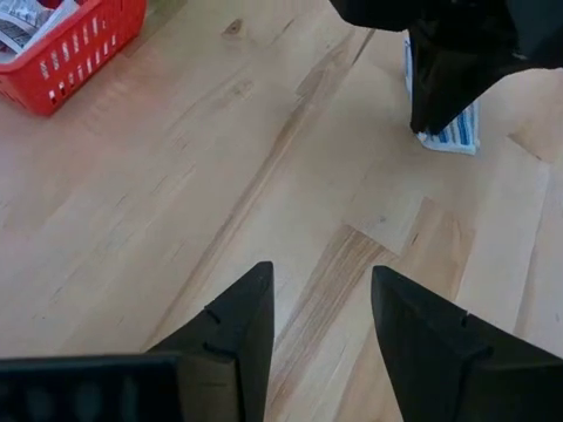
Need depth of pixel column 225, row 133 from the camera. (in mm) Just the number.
235
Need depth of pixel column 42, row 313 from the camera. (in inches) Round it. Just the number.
7
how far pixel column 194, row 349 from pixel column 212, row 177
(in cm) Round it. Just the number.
17
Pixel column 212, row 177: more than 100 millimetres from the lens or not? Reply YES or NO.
YES
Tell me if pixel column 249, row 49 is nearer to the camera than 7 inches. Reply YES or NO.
NO
